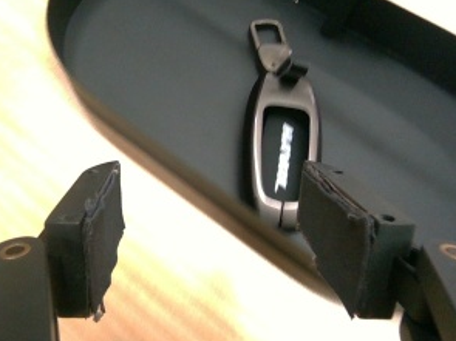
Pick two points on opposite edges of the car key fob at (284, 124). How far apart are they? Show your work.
True size ≈ 3.7 cm
Edge pixels: (248, 124), (319, 124)
Apparent size = 319 − 248 = 71 px
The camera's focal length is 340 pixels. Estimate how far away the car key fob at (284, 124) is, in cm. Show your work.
Distance = focal length × true size / apparent size = 340 × 3.7 / 71 = 17.7 cm
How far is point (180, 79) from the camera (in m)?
0.207
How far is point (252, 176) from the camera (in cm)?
17.0
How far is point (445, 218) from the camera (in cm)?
17.8
